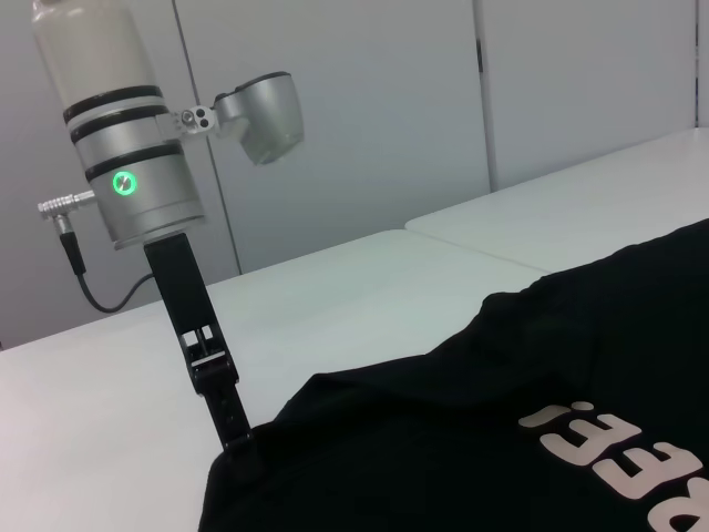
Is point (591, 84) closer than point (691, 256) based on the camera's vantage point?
No

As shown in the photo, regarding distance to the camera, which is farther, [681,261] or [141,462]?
[681,261]

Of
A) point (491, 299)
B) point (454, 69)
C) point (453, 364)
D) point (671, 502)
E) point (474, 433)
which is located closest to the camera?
point (671, 502)

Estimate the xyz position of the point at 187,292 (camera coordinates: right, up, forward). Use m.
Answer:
(-0.096, -0.013, 0.373)

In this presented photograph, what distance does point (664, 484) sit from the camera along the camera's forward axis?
0.353m

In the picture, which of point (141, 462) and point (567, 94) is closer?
point (141, 462)

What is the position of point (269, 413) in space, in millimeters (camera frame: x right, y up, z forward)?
(-68, -108, 497)

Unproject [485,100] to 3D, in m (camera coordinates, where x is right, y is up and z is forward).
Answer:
(0.180, 0.244, 0.979)

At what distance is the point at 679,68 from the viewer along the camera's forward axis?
110.4 centimetres

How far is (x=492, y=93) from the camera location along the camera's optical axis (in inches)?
38.59

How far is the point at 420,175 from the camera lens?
0.970m

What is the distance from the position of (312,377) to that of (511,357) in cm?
14.8

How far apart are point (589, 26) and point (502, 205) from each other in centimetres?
33.2

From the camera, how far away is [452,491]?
0.376 metres

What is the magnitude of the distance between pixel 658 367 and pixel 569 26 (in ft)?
2.287

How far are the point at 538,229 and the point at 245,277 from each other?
35.4 centimetres

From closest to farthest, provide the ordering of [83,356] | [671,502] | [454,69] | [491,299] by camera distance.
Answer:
[671,502]
[491,299]
[83,356]
[454,69]

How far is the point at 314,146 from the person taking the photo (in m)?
0.896

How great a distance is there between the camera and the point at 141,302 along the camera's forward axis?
91.7cm

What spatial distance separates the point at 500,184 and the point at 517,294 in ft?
1.529

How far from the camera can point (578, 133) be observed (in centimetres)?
105.8

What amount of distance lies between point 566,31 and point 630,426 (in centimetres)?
75.7

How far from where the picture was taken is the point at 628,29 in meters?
1.045
